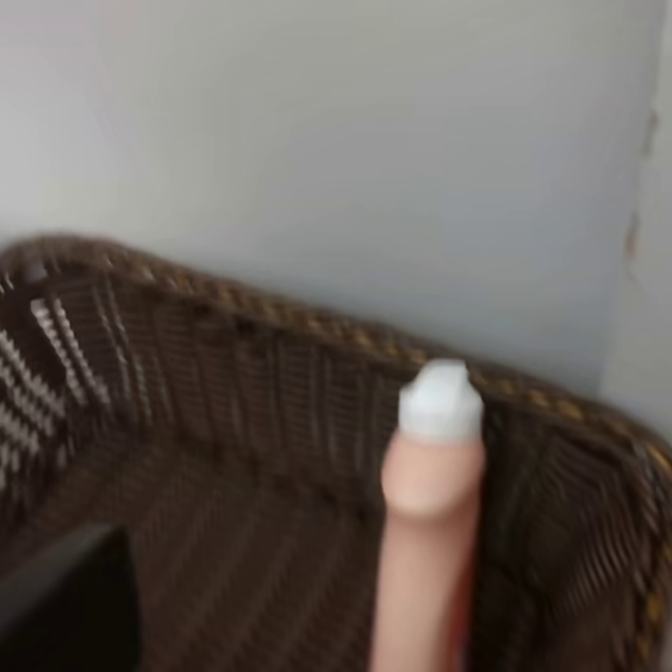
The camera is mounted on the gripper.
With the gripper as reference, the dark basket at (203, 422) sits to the left.
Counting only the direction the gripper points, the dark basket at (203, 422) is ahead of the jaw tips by 0.322 m.
